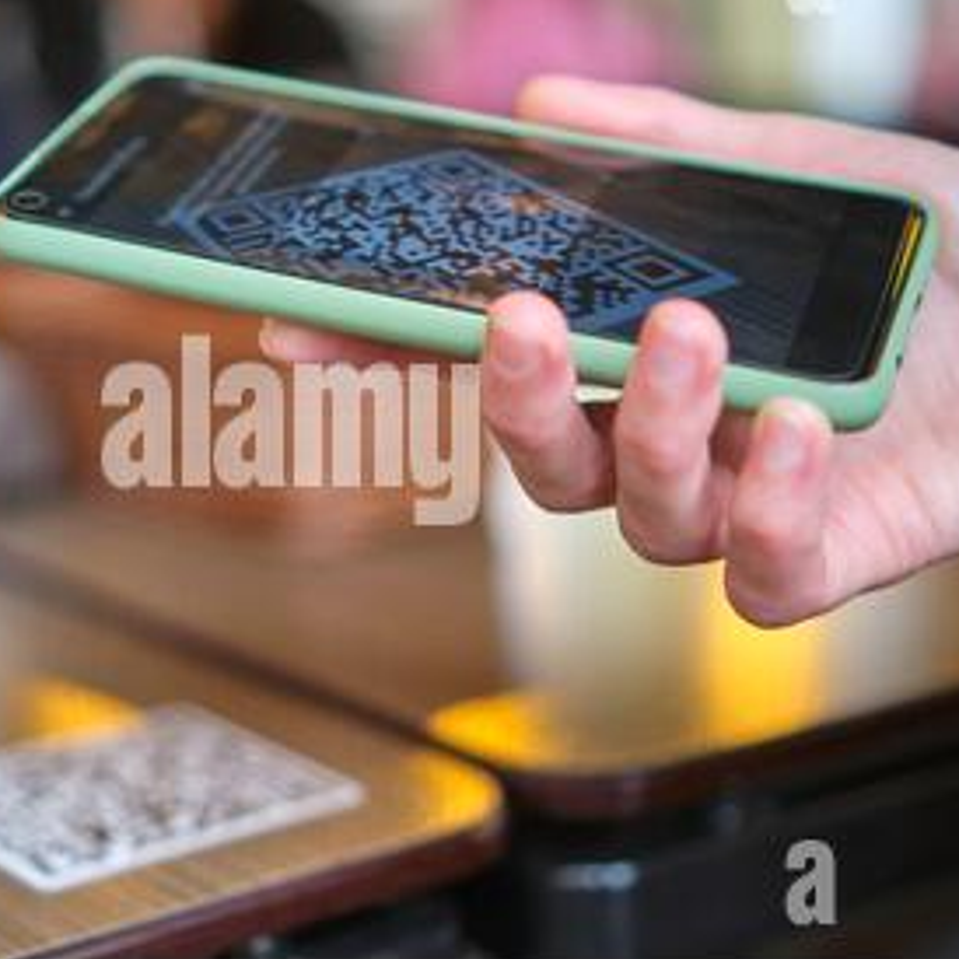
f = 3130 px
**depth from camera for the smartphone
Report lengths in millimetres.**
535mm, roughly.

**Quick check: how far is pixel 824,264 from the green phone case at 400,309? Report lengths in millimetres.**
I get 77mm.

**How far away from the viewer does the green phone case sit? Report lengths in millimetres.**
Somewhere near 508mm.

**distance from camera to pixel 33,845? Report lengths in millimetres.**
That's 556mm.

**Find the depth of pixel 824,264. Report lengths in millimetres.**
532mm from the camera.

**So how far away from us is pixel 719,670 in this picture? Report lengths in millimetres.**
631mm.

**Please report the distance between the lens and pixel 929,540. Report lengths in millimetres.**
Pixel 929,540 sits about 550mm away.

